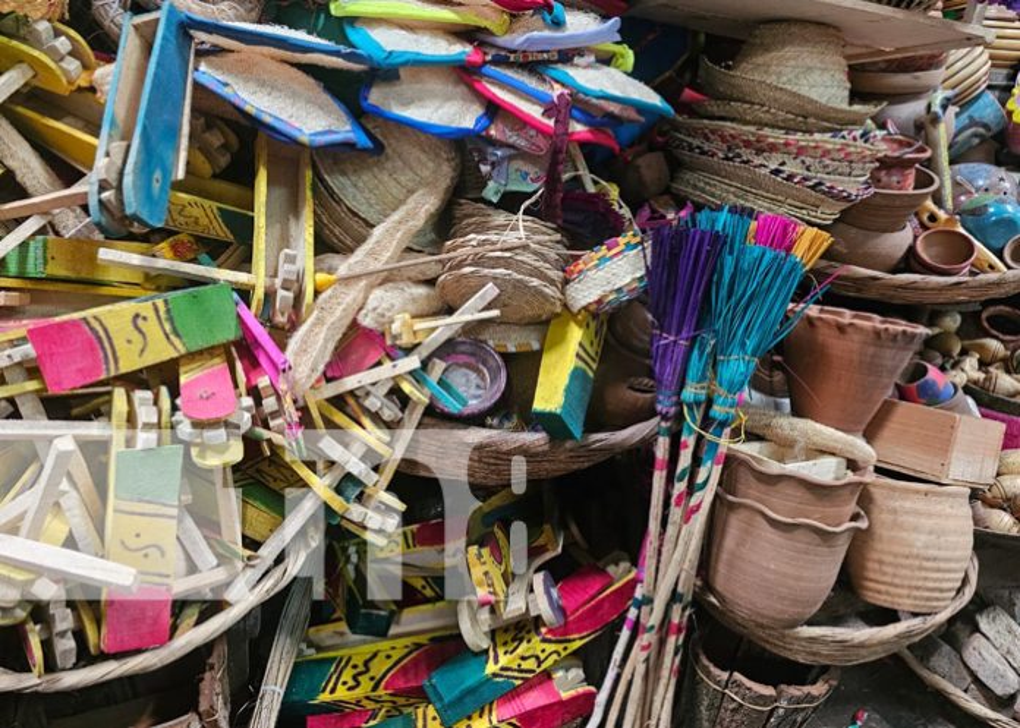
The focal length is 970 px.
Input: Please, the length of the colorful broom seen at (733, 365)?
Output: It measures roughly 2.2 ft.
Input: narrower than 0.5 ft, the wooden toy seen at (132, 336)?
Output: yes
Input: What would a ruler say the wooden toy seen at (132, 336) is, lengthwise?
Output: I'd guess 0.8 ft.
